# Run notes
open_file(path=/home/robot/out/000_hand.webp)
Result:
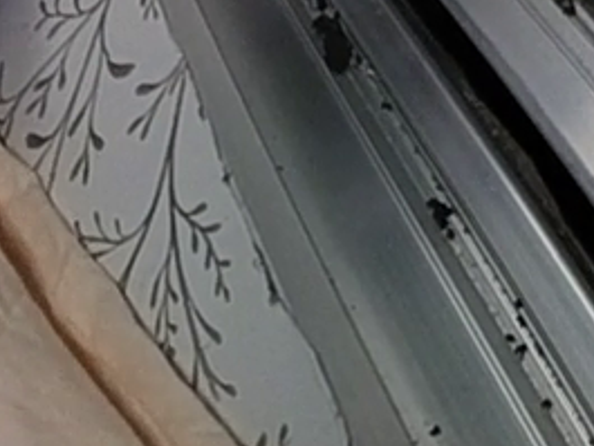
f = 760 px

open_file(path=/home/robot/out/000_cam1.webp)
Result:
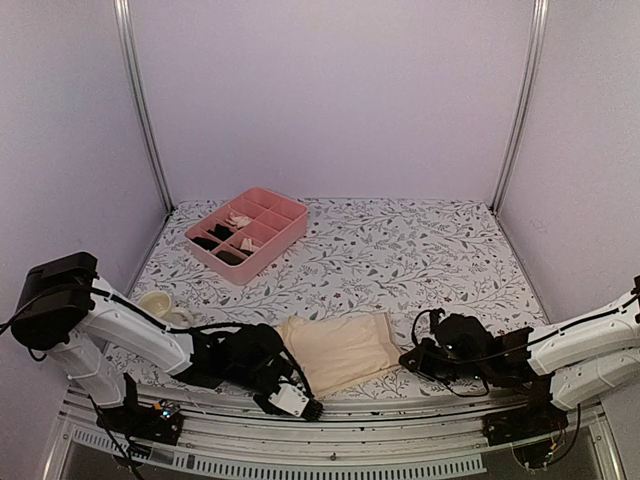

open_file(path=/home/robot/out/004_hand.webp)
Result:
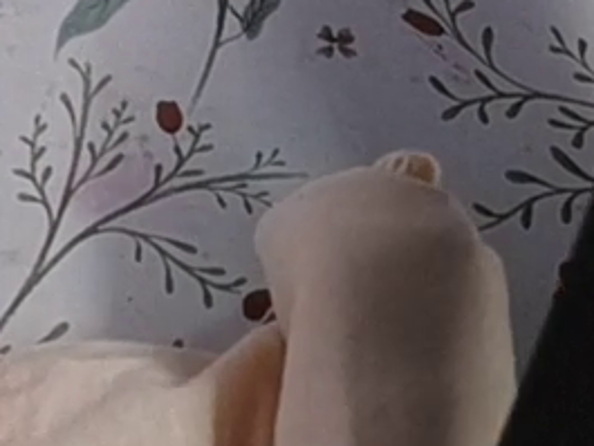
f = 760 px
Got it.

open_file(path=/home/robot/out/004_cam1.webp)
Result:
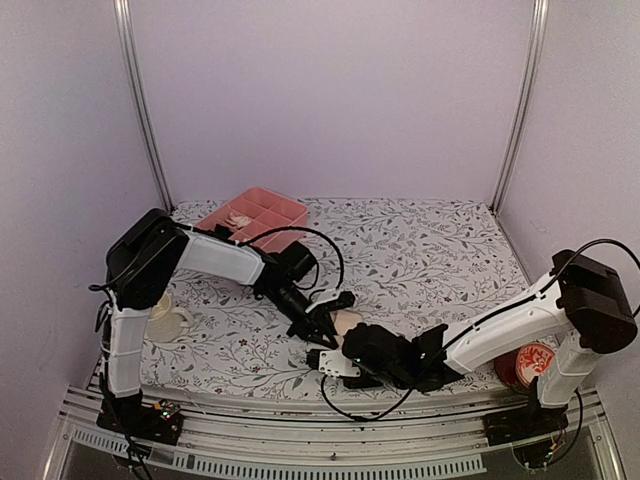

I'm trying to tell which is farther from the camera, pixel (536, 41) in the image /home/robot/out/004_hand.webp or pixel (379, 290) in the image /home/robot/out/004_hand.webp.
pixel (536, 41) in the image /home/robot/out/004_hand.webp
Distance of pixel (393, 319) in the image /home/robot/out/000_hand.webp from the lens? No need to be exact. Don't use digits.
eleven centimetres
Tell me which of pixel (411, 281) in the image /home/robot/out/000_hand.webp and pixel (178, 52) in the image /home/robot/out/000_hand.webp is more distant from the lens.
pixel (178, 52) in the image /home/robot/out/000_hand.webp
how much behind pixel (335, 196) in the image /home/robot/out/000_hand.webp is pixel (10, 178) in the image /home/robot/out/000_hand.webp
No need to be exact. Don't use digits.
six centimetres
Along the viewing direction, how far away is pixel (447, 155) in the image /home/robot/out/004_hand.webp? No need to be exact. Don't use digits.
sixteen centimetres
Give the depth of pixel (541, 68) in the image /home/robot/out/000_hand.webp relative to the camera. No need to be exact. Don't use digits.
ten centimetres
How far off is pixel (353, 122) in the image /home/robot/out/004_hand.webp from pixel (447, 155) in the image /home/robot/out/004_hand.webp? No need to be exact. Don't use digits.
two centimetres
